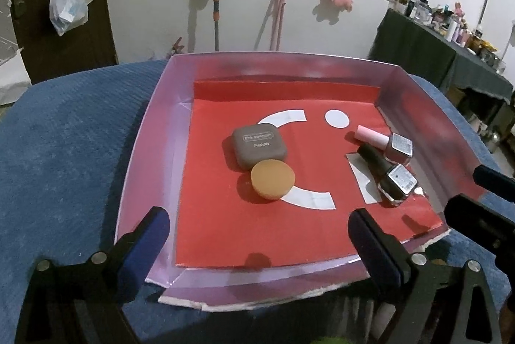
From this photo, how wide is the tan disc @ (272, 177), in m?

0.037 metres

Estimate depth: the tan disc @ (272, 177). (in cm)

19.1 centimetres

